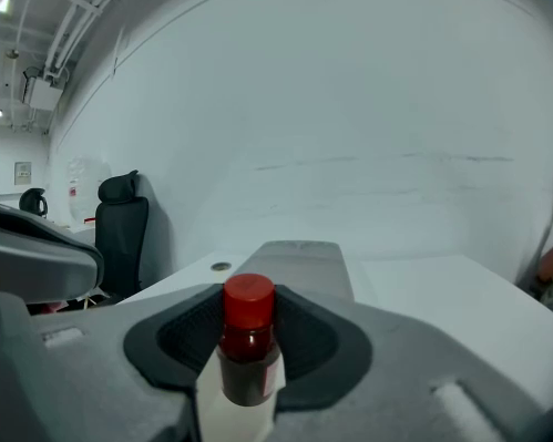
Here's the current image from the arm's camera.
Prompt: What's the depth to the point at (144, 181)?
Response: Maybe 679 mm.

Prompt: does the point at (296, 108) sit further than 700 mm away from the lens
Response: No

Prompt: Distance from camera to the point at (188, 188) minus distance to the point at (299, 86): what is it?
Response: Roughly 170 mm.

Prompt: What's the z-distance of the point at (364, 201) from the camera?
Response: Roughly 481 mm.

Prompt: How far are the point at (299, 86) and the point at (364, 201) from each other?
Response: It comes to 415 mm.

